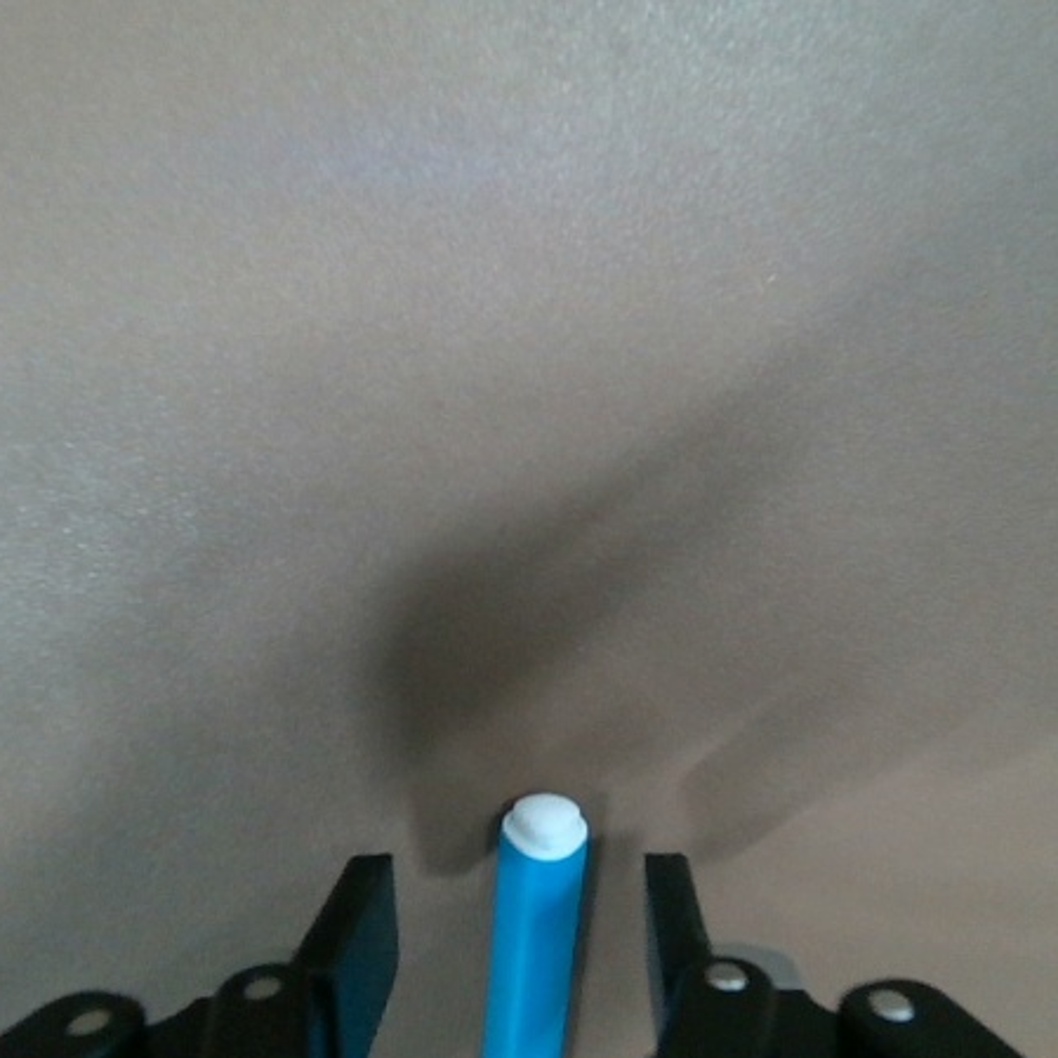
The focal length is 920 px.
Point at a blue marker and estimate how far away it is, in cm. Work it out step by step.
Position in the image: (543, 835)
Edge pixels: (491, 959), (571, 967)
Size in pixels = √((571 - 491)² + (967 - 959)²) = 80 px
Actual size ≈ 1.5 cm
Depth = focal length × actual size / size in pixels = 920 × 1.5 / 80 = 17.2 cm
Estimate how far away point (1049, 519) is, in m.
0.156
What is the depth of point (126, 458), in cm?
14.6
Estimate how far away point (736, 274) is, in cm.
14.1
